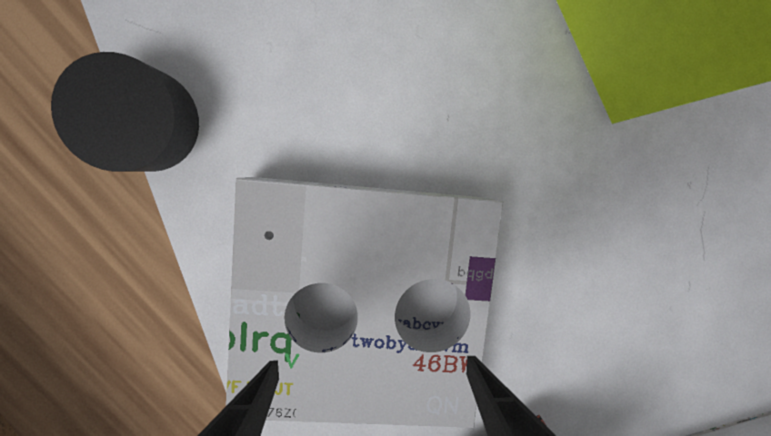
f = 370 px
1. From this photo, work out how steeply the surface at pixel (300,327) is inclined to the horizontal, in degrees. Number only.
90
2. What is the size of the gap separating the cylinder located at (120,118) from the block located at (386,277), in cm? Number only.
3.1
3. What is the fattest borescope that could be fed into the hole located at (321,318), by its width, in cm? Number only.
3.3
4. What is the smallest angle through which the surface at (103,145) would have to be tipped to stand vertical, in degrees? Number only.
90
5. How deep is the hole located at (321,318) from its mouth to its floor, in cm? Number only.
2.4
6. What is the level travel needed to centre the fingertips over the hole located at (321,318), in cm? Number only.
2.3
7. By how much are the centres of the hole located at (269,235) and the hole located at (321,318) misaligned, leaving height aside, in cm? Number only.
4.4
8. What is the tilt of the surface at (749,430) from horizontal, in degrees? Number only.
90
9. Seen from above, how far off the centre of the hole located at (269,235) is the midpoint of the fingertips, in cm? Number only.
6.3
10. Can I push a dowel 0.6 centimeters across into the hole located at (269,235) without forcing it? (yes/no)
No.
